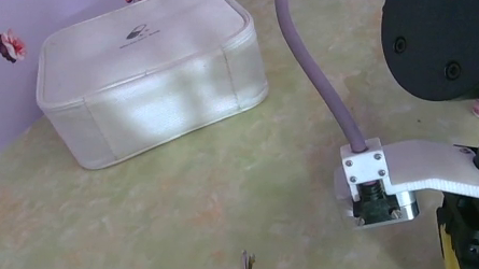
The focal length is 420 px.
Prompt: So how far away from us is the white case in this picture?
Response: Approx. 44.4 centimeters

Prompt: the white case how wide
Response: Approx. 24.0 centimeters

